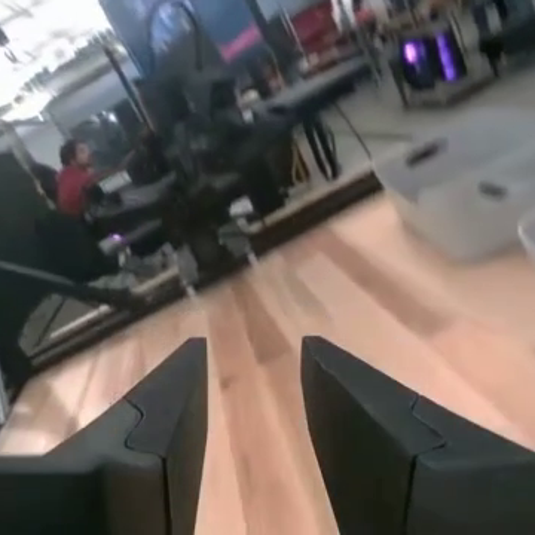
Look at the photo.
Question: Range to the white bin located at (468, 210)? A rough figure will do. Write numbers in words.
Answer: seventeen inches

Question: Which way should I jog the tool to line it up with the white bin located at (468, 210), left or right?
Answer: right

